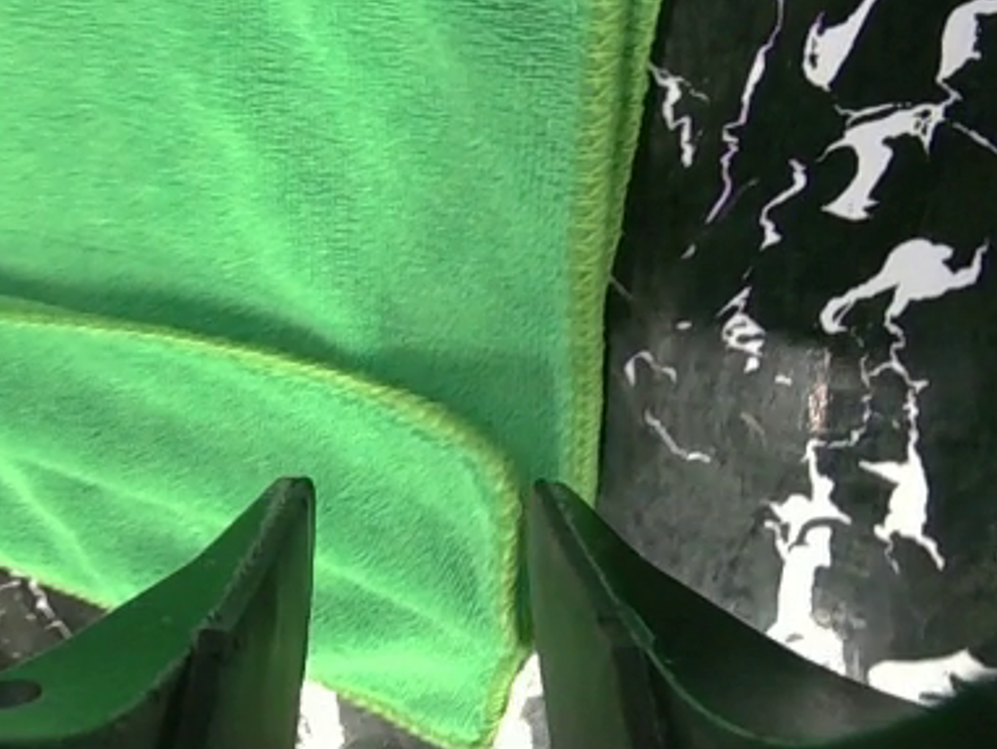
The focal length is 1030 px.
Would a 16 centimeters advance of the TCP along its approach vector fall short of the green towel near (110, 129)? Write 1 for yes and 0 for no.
0

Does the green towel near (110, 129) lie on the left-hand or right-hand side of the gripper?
Left

